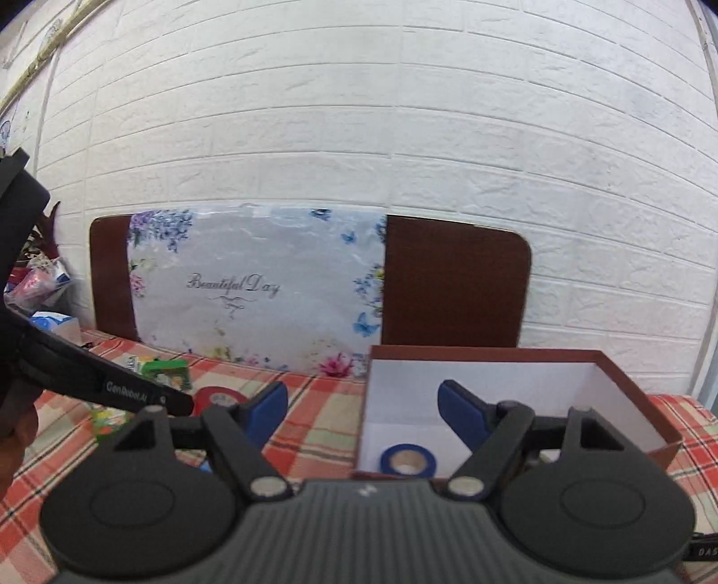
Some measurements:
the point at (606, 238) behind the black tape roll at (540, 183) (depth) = not found
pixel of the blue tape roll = (407, 461)
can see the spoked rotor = false
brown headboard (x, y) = (453, 279)
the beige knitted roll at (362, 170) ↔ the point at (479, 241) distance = beige knitted roll not visible
